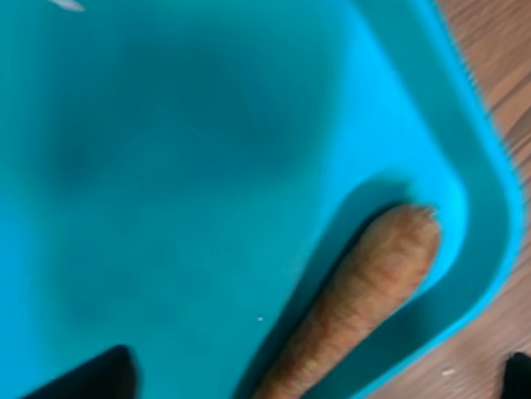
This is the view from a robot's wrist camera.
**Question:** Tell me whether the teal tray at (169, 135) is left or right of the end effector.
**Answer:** Left

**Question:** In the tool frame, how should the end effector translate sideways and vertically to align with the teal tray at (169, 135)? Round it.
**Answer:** 5 cm left, 4 cm up

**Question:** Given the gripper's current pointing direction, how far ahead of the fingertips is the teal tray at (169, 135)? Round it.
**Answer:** Approximately 6 cm

